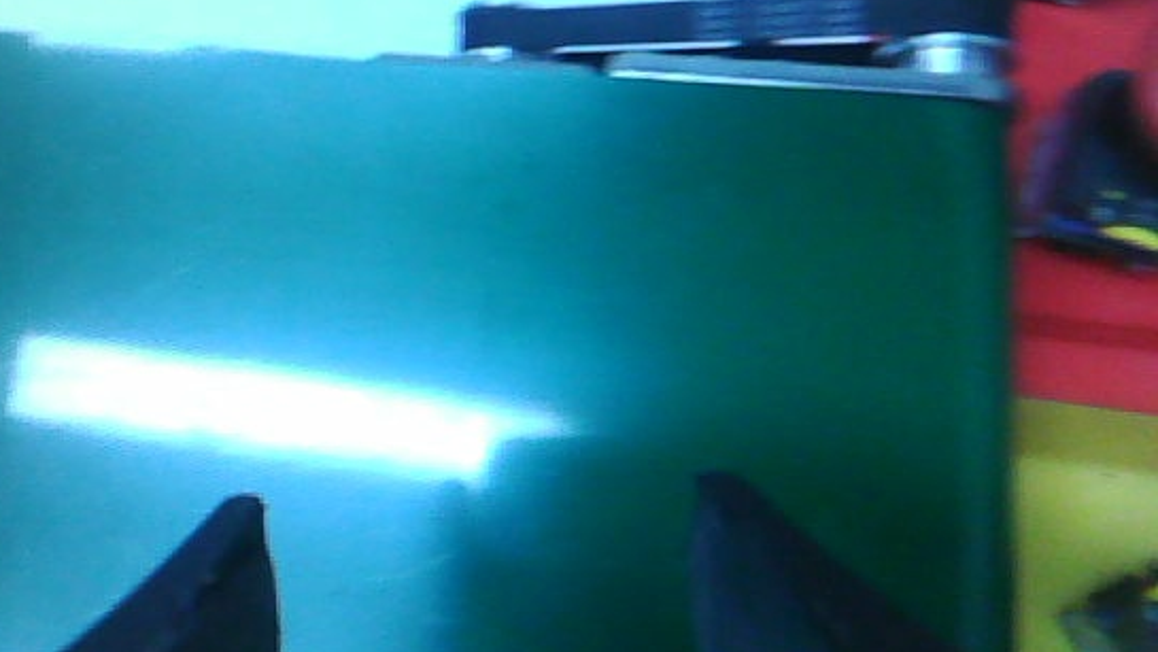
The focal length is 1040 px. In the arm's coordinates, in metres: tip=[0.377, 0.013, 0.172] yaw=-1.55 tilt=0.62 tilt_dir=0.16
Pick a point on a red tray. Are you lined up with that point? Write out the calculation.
Red tray: pixel (1084, 315)
Where the gripper would land if it went straight down: (540, 561)
Error right in the image ~ 0.130 m
Error up in the image ~ 0.055 m
Image right, in the arm's axes = (cos(yaw), sin(yaw)) = (cos(-1.55), sin(-1.55)) = (0.021, -1.000)
Image up, in the arm's axes = (-sin(yaw), cos(yaw)) = (1.000, 0.021)
Move = error right * image right + error up * image up = 0.130 * (0.021, -1.000) + 0.055 * (1.000, 0.021) = (0.058, -0.129) m
New position = tip + move = (0.377, 0.013) + (0.058, -0.129) = (0.435, -0.116) m
Distance to move = sqrt(0.058**2 + (-0.129)**2) = 0.141 m
Lined up (within 0.02 m)? 0.141 >= 0.02, so no
